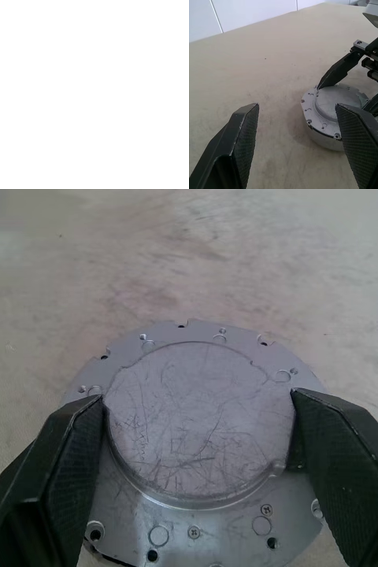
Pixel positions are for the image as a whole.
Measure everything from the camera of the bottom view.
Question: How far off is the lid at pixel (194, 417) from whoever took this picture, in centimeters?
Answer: Roughly 9.7cm from the viewpoint.

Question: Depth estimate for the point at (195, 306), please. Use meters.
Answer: About 0.180m from the camera.

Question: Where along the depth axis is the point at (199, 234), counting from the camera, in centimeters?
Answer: It's roughly 22.5cm from the lens.

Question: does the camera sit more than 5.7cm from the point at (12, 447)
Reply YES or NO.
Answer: YES

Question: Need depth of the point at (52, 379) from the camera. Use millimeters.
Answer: That's 142mm.

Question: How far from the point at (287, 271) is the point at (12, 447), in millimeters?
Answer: Estimated: 186mm.

